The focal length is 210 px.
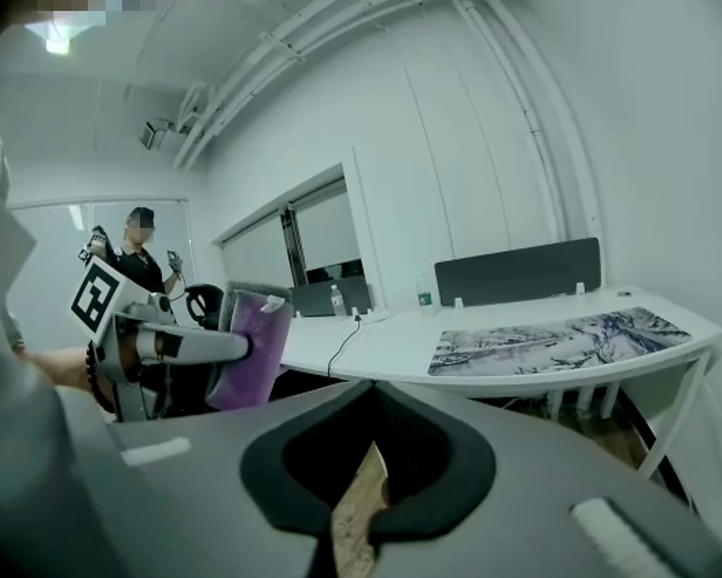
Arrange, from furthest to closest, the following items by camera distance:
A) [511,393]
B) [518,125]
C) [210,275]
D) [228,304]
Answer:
[210,275] → [518,125] → [511,393] → [228,304]

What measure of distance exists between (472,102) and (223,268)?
3.034 m

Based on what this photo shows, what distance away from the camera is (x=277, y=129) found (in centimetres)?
147.4

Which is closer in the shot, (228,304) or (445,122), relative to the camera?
(228,304)

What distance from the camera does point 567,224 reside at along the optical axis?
708 mm

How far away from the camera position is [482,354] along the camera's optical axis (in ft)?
1.779

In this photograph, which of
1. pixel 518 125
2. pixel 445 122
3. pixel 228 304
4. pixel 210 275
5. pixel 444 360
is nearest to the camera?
pixel 228 304

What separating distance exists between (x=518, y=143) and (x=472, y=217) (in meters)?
0.469

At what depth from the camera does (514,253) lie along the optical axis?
794mm

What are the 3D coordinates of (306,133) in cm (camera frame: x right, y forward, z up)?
(-43.3, 133.8, 117.8)

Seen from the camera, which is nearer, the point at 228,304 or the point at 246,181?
the point at 228,304

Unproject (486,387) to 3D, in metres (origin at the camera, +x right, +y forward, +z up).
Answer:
(0.314, 0.447, -0.256)

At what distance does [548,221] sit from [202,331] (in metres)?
1.187

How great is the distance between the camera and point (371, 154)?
1.145 metres

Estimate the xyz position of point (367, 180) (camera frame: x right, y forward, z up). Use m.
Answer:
(0.032, 1.199, 0.677)

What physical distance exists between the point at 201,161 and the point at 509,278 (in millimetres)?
3588

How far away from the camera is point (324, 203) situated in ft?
5.249

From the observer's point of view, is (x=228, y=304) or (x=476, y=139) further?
(x=476, y=139)

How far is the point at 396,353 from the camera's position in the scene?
71.2 cm

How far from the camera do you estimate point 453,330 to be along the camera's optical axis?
76.7 centimetres

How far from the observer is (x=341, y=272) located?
65.41 inches

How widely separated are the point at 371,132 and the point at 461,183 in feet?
2.162

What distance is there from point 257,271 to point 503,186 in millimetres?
2277
